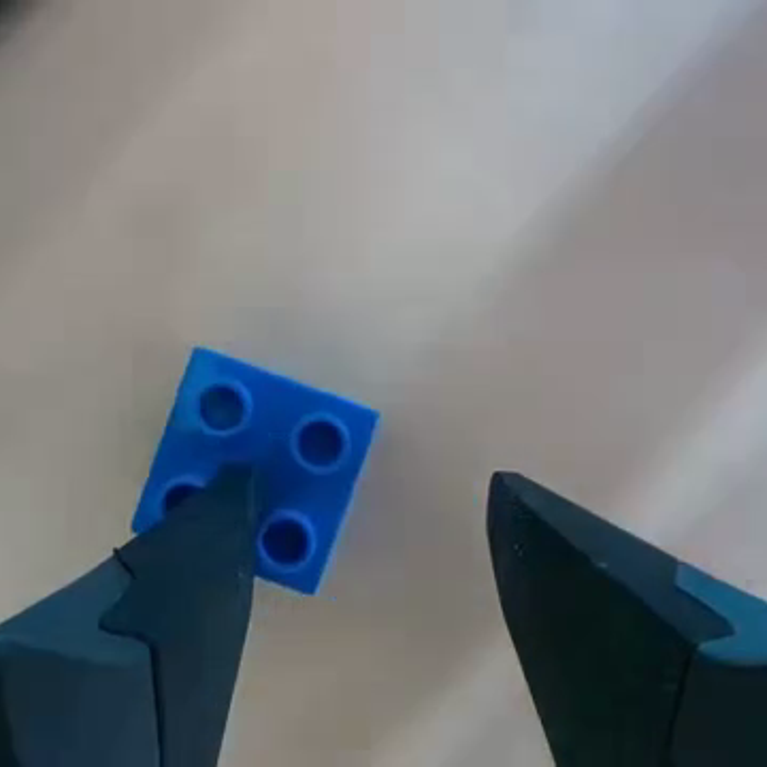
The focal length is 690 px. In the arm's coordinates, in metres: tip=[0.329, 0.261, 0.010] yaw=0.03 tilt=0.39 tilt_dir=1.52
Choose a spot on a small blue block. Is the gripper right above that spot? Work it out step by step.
Small blue block: at (252, 418)
Spot straight below the gripper: (363, 501)
Gap right in the picture ≈ -0.018 m
Gap up in the picture ≈ 0.015 m
Picture right, in the arm's axes = (cos(yaw), sin(yaw)) = (cos(0.03), sin(0.03)) = (1.000, 0.030)
Picture up, in the arm's axes = (-sin(yaw), cos(yaw)) = (-0.030, 1.000)
Move = gap right * picture right + gap up * picture up = -0.018 * (1.000, 0.030) + 0.015 * (-0.030, 1.000) = (-0.018, 0.014) m
New position = tip + move = (0.329, 0.261) + (-0.018, 0.014) = (0.311, 0.275) m
Distance to move = sqrt((-0.018)^2 + 0.014^2) = 0.023 m
Lined up (within 0.02 m)? 0.023 >= 0.02, so no
